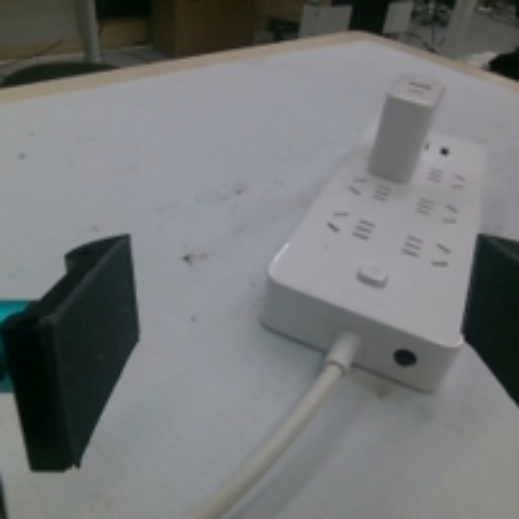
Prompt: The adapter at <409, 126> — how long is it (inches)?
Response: 2.5 in

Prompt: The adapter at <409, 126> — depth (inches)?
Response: 10.3 in

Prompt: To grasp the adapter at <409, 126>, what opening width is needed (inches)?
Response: 1.1 in

